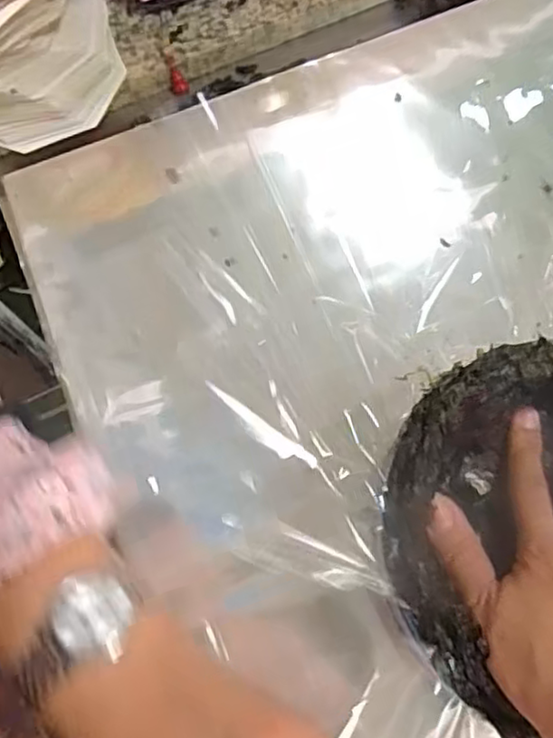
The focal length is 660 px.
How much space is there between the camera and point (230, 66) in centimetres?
56.5

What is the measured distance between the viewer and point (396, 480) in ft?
1.025

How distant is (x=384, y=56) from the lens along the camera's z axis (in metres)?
0.532

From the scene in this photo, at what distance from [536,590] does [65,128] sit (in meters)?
0.465

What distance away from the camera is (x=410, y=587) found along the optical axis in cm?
29.2

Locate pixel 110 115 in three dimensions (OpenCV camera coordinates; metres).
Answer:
(-0.137, -0.212, 0.553)

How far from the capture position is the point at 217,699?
22.7 cm

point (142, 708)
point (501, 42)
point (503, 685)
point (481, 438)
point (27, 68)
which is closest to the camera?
point (142, 708)

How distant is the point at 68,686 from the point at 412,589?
14.2 centimetres

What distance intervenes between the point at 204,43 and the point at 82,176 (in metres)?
0.154

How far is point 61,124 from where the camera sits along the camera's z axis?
1.713 ft

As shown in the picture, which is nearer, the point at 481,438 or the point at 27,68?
the point at 481,438

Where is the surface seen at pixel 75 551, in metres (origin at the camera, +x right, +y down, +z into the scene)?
(-0.077, 0.070, 0.264)

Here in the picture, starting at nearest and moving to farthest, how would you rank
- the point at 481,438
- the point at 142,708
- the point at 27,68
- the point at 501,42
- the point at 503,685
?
1. the point at 142,708
2. the point at 503,685
3. the point at 481,438
4. the point at 27,68
5. the point at 501,42

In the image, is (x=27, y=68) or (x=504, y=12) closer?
(x=27, y=68)

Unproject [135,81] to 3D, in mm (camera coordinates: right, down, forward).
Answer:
(-117, -241, 552)

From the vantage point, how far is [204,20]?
0.558m

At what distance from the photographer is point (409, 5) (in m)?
0.584

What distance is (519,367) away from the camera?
32.5cm

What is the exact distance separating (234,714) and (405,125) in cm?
46.3

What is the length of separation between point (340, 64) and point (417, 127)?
0.271 ft

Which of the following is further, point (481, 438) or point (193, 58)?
point (193, 58)

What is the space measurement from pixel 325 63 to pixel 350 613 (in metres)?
0.436
